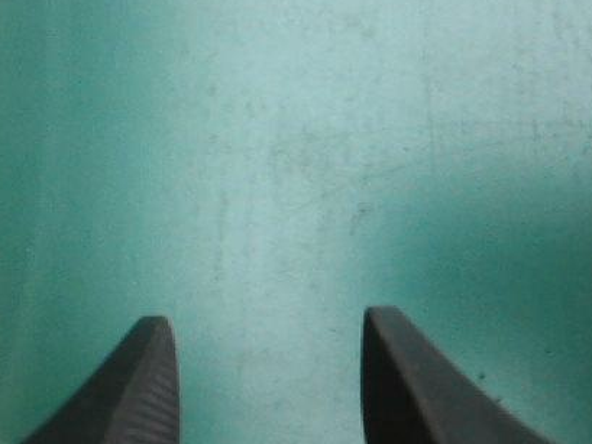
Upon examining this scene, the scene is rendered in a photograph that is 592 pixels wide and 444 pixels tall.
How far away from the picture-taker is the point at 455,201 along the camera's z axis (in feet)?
1.016

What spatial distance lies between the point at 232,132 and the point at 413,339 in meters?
0.198

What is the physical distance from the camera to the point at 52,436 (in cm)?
8.2

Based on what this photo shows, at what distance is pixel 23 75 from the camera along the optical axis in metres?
0.277

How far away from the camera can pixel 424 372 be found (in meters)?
0.096

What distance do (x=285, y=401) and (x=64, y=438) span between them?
0.661ft

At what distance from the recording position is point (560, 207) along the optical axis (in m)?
0.320

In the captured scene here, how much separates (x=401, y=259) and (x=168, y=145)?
0.106 m

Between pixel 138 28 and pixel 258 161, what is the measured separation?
0.075 meters

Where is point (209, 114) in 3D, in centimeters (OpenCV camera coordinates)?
(-3.6, -4.4, 29.2)

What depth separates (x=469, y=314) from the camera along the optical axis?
301 millimetres

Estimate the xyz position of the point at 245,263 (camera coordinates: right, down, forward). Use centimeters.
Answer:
(-2.0, 1.7, 28.3)

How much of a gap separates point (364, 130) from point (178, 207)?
0.086 meters

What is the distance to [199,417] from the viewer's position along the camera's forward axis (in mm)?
269

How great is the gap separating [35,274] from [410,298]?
0.483ft

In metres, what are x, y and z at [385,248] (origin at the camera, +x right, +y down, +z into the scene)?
(0.037, 0.011, 0.298)

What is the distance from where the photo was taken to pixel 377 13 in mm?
318

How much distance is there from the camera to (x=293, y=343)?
28.2cm
